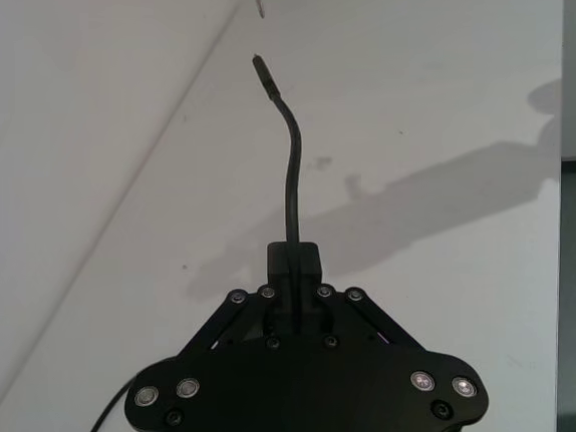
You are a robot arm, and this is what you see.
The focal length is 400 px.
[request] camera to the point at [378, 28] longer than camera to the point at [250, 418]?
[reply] Yes.
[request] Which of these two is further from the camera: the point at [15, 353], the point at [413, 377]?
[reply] The point at [15, 353] is the farther one.
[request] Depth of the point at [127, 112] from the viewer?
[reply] Roughly 52.2 cm.
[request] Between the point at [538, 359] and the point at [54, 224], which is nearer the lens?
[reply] Looks like the point at [538, 359].
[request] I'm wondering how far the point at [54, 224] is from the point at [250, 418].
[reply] My estimate is 42.1 cm.
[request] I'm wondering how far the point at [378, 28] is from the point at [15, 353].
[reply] The distance is about 62.3 cm.
